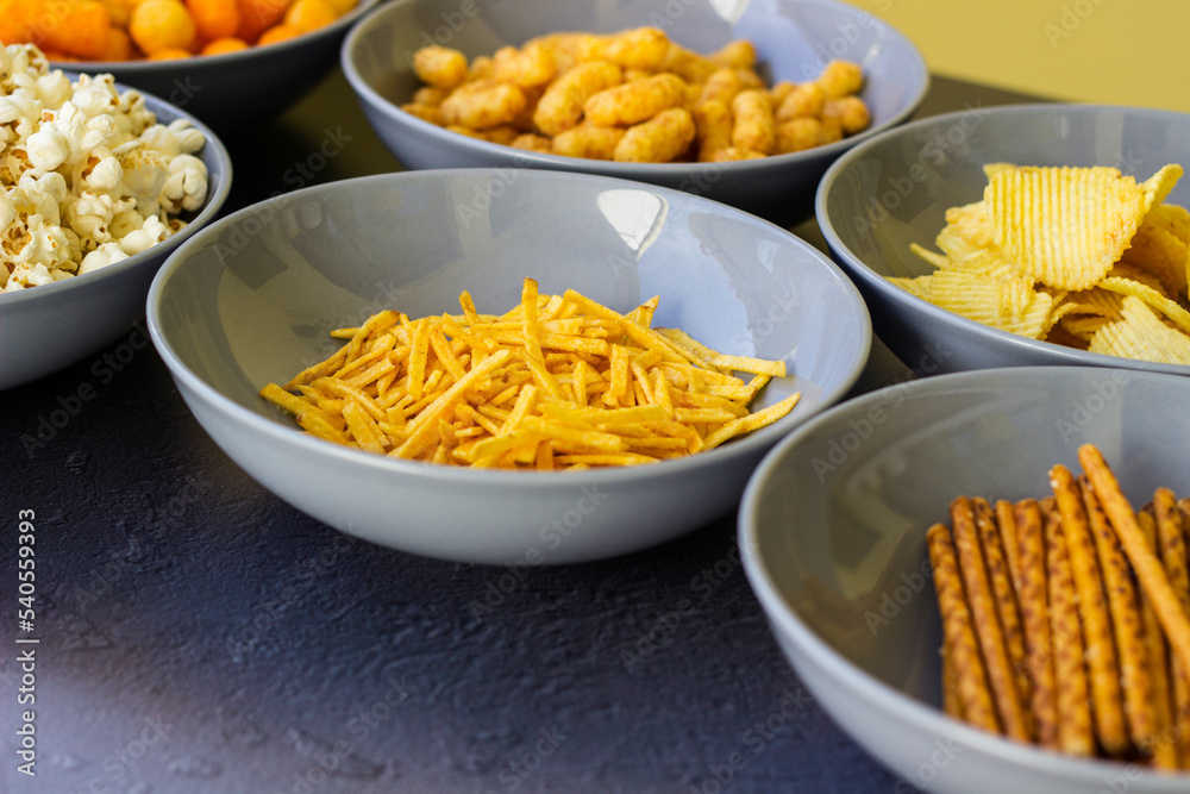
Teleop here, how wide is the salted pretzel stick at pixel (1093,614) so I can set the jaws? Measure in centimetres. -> roughly 0.6 cm
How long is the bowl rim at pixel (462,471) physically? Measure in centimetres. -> roughly 18.5 cm
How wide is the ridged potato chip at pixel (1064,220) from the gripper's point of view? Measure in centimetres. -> roughly 4.7 cm
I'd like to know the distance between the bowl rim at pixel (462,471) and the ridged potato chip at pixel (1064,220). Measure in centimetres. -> roughly 22.0 cm
